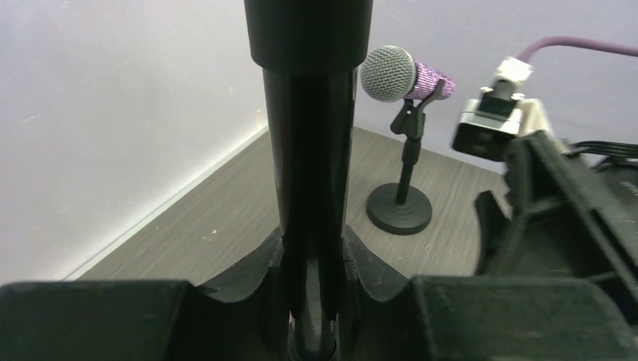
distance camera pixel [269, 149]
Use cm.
approx. 67.1cm

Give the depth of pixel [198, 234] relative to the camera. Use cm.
approx. 51.4cm

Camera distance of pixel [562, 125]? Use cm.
approx. 53.9cm

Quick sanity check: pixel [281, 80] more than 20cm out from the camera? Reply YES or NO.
NO

